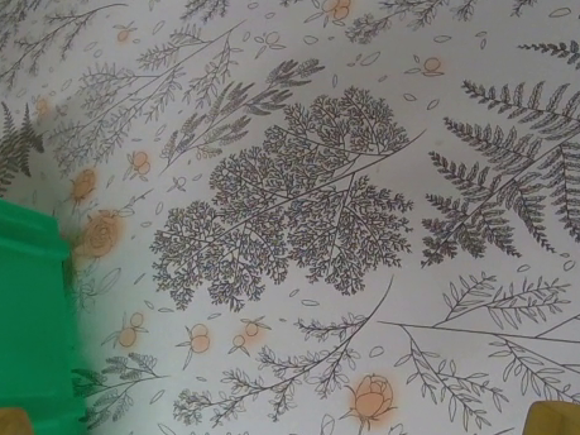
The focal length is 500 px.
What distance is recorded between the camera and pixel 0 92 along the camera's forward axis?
0.373m

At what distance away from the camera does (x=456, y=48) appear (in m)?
0.247

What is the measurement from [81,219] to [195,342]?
0.383 feet

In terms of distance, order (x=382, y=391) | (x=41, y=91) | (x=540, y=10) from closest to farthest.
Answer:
(x=382, y=391)
(x=540, y=10)
(x=41, y=91)

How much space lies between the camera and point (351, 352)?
0.225 m

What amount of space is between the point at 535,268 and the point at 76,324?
247 mm

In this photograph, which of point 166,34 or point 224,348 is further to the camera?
point 166,34

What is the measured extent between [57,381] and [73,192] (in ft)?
0.416

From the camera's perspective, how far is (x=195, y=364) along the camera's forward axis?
252mm

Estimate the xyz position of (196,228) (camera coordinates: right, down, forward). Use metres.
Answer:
(-0.052, 0.006, 0.274)

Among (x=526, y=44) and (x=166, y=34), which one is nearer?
(x=526, y=44)

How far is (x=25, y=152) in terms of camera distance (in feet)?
1.129

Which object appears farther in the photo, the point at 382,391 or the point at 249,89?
the point at 249,89

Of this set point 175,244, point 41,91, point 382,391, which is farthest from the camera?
point 41,91

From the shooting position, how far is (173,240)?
27.8 cm

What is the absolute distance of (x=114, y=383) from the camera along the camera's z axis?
26.6 centimetres

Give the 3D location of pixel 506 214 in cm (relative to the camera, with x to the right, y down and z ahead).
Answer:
(9.4, -0.1, 21.8)

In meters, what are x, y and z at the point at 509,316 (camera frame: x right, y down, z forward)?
(0.091, 0.041, 0.206)

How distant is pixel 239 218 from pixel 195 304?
0.052 m

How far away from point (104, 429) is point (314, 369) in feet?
0.413

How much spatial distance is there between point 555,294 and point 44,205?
0.300 metres

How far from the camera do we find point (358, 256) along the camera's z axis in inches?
9.32

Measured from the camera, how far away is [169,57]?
0.317 meters
